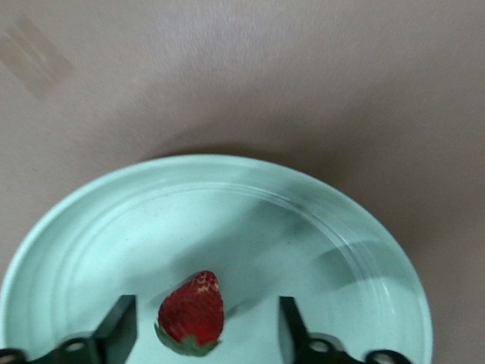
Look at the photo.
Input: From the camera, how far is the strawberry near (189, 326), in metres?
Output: 0.144 m.
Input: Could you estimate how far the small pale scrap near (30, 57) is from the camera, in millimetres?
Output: 143 mm.
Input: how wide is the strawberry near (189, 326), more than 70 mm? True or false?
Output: False.
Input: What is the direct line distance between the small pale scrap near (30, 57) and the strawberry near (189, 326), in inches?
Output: 5.3 in.
